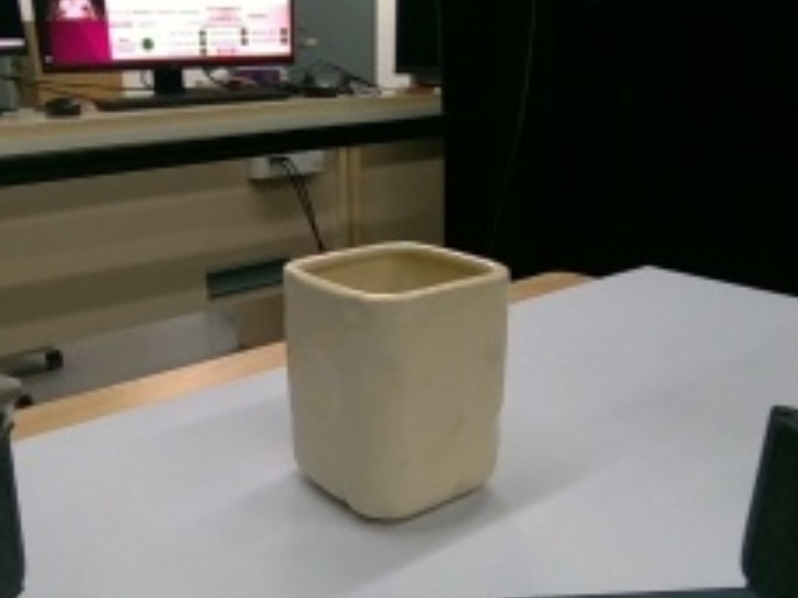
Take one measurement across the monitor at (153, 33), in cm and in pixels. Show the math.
Physical size ~ 59.2 cm
Endpoints: (36, 33), (292, 33)
Apparent size = 292 - 36 = 256 px
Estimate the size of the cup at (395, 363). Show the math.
Physical size ~ 13.5 cm
Endpoints: (395, 243), (395, 519)
Apparent size = 519 - 243 = 276 px
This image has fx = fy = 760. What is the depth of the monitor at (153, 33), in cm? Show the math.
Distance = focal length * physical size / apparent size = 760 * 59.2 / 256 = 175.8 cm
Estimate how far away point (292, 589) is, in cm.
30.5
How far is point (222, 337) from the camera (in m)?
2.37
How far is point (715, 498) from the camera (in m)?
0.35
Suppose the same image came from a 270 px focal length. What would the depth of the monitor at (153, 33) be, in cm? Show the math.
Distance = focal length * physical size / apparent size = 270 * 59.2 / 256 = 62.4 cm
